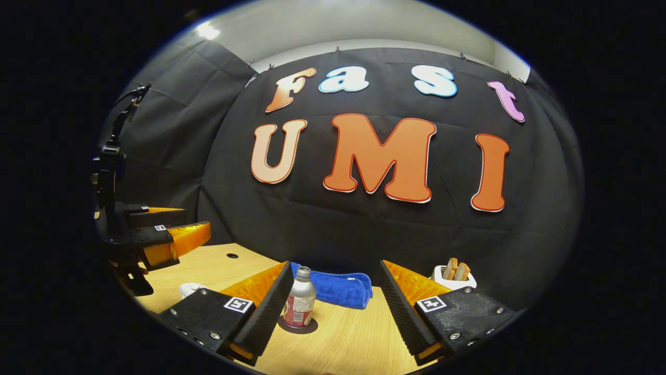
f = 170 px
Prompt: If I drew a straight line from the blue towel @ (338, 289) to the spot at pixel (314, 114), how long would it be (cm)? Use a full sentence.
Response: The distance of the blue towel @ (338, 289) from the spot at pixel (314, 114) is about 71.8 centimeters.

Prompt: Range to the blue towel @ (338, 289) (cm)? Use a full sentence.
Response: The camera sees the blue towel @ (338, 289) at a depth of 44.3 centimeters.

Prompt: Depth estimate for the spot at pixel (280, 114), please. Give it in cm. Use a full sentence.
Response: The photo places the spot at pixel (280, 114) at a depth of 67.8 centimeters.

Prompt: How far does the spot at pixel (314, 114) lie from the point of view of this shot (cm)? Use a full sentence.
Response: The spot at pixel (314, 114) lies at roughly 59.8 centimeters from the camera.

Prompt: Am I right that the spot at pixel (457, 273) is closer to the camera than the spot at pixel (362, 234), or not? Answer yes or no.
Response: Yes.

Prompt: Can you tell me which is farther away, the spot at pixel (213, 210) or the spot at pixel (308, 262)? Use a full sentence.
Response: Given the spot at pixel (213, 210) and the spot at pixel (308, 262), the farther one from the lens is the spot at pixel (213, 210).

